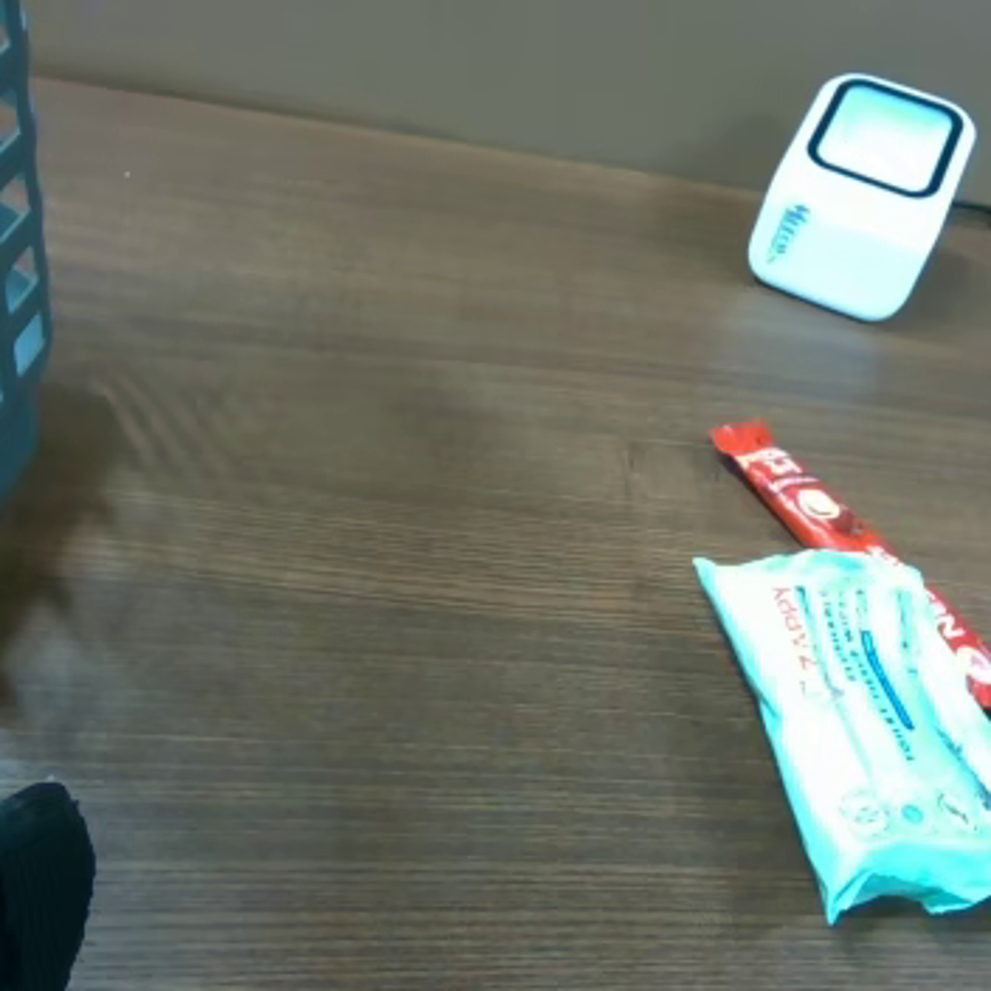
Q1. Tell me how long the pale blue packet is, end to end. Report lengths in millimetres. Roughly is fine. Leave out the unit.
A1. 116

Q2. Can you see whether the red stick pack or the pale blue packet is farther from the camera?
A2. red stick pack

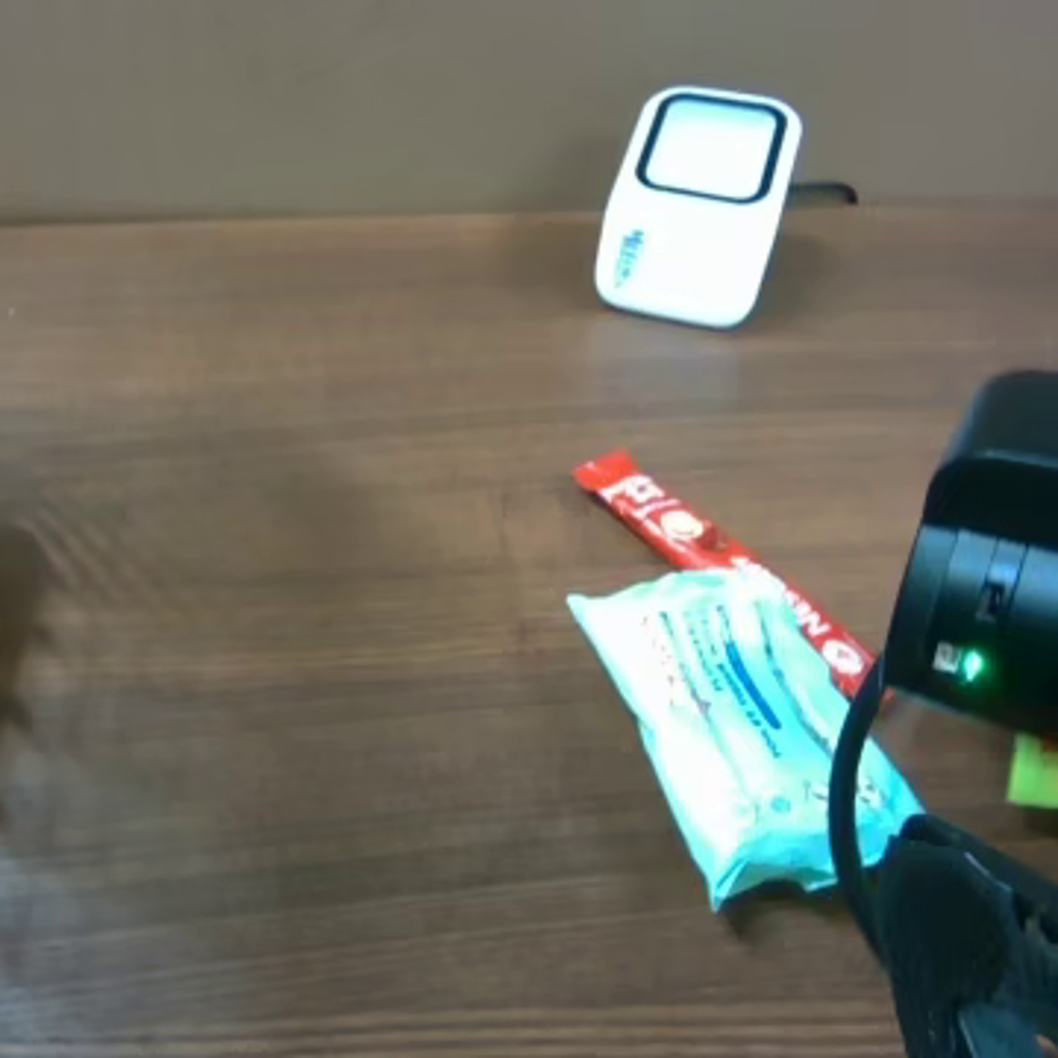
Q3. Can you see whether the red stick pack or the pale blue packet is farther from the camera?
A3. red stick pack

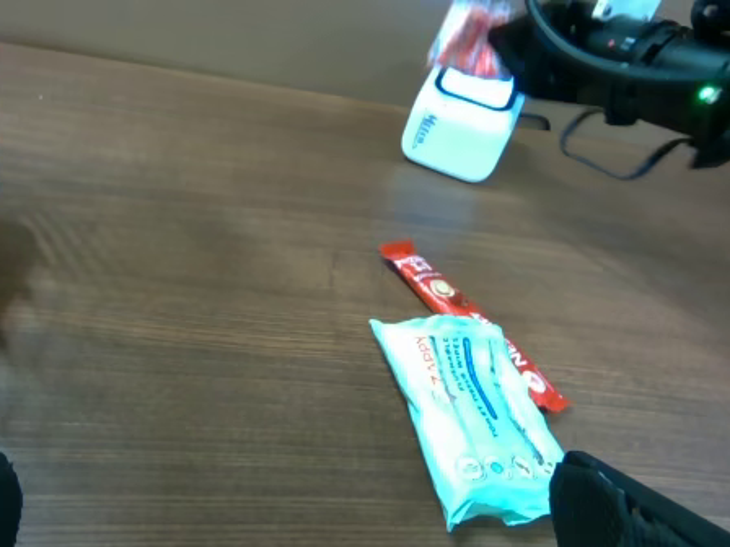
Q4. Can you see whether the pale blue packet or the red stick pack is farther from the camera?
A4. red stick pack

